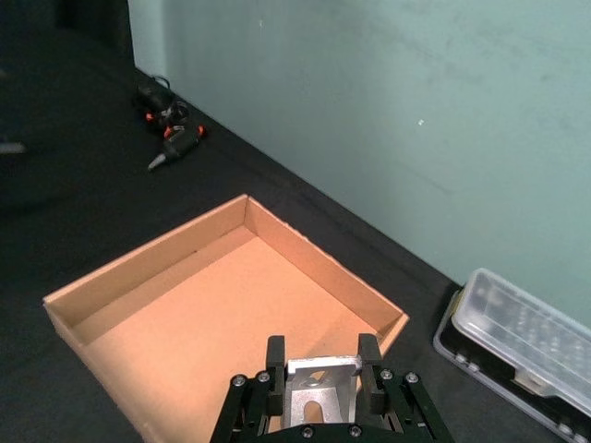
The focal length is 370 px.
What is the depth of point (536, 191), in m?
0.565
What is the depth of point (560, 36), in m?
0.472
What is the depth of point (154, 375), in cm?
26.7
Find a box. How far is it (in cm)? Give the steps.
Position in the image: (175, 317)
Opposite edges: (101, 381), (336, 261)
Apparent size = sqrt((336 - 101)**2 + (381 - 261)**2) = 264 px
Actual size ~ 20.9 cm
Depth = focal length * actual size / apparent size = 370 * 20.9 / 264 = 29.3 cm
